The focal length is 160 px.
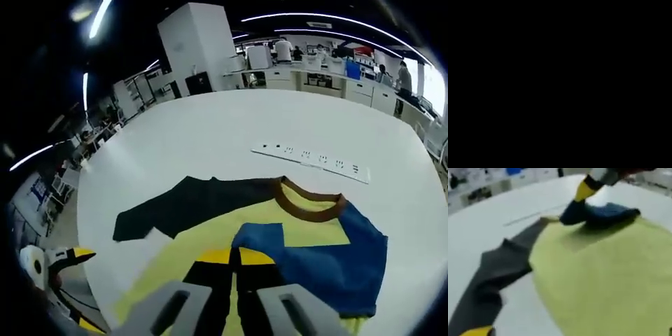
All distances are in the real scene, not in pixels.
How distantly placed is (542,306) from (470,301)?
0.139 m

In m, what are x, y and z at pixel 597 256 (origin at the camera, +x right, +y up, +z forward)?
(0.071, -0.007, 0.289)

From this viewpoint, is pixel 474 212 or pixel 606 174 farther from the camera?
pixel 474 212

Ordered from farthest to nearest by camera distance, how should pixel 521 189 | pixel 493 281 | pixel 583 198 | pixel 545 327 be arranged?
pixel 521 189
pixel 583 198
pixel 493 281
pixel 545 327

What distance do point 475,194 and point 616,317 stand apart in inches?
198.12

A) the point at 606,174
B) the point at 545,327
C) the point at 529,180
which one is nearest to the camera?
the point at 545,327

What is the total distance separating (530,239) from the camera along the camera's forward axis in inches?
14.52

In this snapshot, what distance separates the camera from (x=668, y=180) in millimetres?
1616

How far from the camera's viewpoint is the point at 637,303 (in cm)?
19.3

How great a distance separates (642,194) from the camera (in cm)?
62.5

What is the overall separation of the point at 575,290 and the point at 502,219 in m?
0.422

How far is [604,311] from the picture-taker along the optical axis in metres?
0.193

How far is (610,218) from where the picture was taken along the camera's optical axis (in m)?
0.377

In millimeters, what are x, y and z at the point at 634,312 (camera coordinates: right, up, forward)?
(98, -81, 181)

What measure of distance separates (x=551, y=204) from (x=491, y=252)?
1.072 ft

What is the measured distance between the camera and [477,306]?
0.227 meters

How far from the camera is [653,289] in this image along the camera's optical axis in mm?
207

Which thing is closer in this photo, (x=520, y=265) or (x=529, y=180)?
(x=520, y=265)

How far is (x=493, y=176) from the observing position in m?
2.042

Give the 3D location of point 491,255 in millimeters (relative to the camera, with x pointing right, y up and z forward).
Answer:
(-154, -5, 330)

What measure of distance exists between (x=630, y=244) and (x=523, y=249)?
0.755 ft

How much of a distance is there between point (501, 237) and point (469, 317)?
0.825ft

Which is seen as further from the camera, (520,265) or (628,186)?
(628,186)
